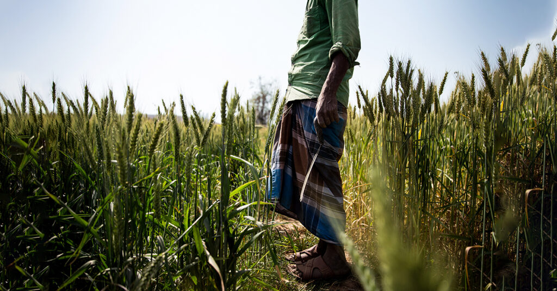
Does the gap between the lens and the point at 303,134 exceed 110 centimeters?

Yes.

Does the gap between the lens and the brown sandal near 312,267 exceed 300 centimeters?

No.

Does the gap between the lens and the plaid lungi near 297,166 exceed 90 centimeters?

Yes.

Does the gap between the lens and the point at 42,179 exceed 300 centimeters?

No.

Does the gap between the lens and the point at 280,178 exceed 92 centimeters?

Yes.

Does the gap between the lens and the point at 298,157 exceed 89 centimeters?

Yes.

